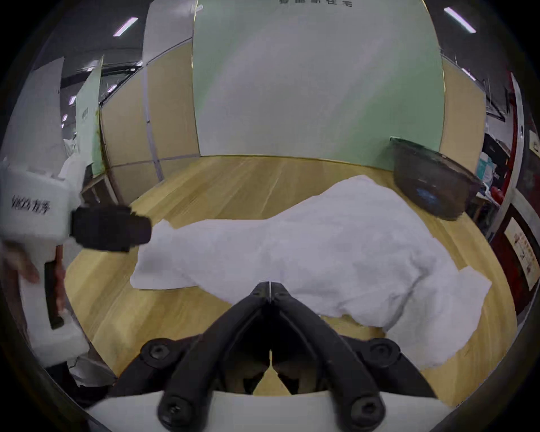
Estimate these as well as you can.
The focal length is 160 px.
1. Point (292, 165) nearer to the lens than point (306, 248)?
No.
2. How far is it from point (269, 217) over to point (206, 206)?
My estimate is 0.159 m.
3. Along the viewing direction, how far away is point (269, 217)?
It's 0.304 m away.
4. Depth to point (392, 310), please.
0.140 m or so.
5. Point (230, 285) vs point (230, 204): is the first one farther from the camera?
No.
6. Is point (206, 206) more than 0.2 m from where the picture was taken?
Yes.
